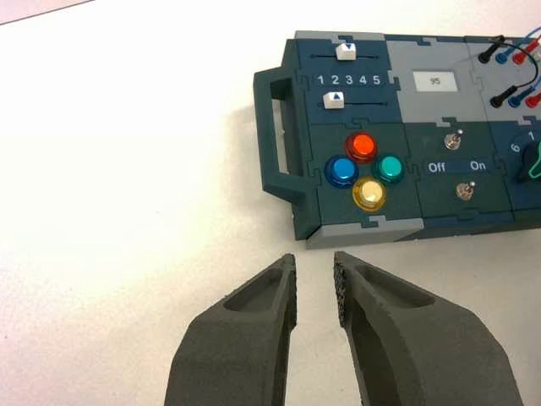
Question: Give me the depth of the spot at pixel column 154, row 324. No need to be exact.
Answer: roughly 37 cm

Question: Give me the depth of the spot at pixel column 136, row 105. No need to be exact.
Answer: roughly 43 cm

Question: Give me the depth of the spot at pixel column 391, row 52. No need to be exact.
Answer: roughly 39 cm

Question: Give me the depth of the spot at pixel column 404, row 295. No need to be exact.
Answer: roughly 9 cm

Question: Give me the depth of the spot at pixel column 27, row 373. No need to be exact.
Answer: roughly 34 cm

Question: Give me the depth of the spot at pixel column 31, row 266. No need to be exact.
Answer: roughly 37 cm

